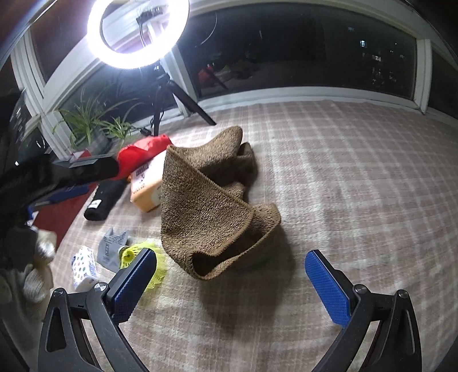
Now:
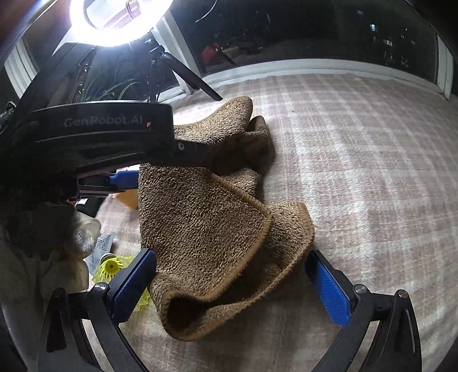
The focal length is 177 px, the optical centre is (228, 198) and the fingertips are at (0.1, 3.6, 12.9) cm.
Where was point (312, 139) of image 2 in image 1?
[285, 160]
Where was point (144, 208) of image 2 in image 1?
[167, 202]
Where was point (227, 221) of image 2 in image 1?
[225, 214]
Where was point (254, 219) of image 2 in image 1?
[243, 213]
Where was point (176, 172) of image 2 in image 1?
[191, 181]
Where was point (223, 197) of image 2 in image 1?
[223, 199]
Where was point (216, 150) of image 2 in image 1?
[216, 168]
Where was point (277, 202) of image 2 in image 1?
[258, 204]
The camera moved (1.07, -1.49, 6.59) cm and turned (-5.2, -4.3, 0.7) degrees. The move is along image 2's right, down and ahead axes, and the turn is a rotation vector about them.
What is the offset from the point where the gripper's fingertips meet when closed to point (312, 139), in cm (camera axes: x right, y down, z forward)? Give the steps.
Same point in image 1: (285, 160)
Lens distortion: too large to triangulate
Depth by eye ≈ 17.5 cm
Right of the camera ≈ 9.5 cm
Down from the camera ≈ -6.7 cm
Offset = (right, down, depth) − fingertips = (9.5, -6.7, 17.5) − (0.1, 3.6, 12.9) = (9.4, -10.3, 4.6) cm
Would the fingertips close on that exact spot? no
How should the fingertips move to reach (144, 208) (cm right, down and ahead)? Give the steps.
Same point in image 1: (167, 202)
Lens distortion: too large to triangulate
Depth by eye ≈ 11.6 cm
Right of the camera ≈ -5.9 cm
Down from the camera ≈ 0.7 cm
Offset = (right, down, depth) − fingertips = (-5.9, 0.7, 11.6) − (0.1, 3.6, 12.9) = (-6.0, -2.9, -1.3) cm
Would the fingertips close on that exact spot? no
